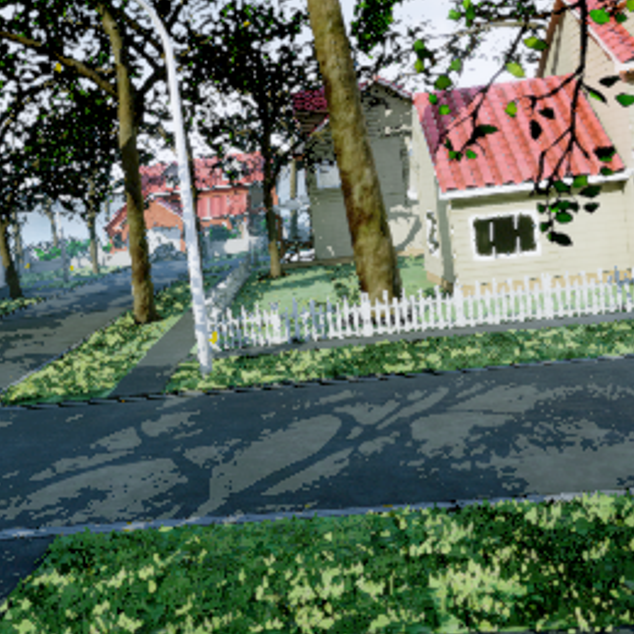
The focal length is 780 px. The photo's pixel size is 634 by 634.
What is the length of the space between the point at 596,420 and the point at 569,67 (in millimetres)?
18427

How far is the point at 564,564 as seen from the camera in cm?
762

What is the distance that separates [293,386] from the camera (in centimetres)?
1626

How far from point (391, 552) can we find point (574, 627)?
2.10 metres

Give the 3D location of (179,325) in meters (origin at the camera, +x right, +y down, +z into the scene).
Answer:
(-4.65, 0.23, 25.56)

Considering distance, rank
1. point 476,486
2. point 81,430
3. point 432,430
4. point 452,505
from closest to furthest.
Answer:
1. point 452,505
2. point 476,486
3. point 432,430
4. point 81,430

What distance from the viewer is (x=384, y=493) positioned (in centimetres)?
1013

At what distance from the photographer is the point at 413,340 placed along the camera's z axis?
19.2m

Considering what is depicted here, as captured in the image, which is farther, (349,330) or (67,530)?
(349,330)

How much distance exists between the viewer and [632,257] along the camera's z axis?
80.2 ft

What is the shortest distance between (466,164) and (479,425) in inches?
530

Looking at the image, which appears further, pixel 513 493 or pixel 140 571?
pixel 513 493

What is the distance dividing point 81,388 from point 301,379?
5109 millimetres

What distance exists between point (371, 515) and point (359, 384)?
6685mm

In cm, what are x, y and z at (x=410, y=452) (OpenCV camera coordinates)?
(125, 187, 1157)

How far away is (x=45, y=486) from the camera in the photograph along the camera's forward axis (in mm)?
11216

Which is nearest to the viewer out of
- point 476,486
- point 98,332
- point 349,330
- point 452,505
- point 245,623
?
point 245,623

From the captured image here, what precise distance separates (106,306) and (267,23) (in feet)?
48.1

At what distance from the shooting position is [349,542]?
8701mm

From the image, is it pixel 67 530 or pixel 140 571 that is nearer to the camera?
pixel 140 571

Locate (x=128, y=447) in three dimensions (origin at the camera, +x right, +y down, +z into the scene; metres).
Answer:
(-3.17, 2.13, 12.81)

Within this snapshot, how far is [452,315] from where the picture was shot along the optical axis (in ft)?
71.9

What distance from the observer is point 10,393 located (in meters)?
17.8
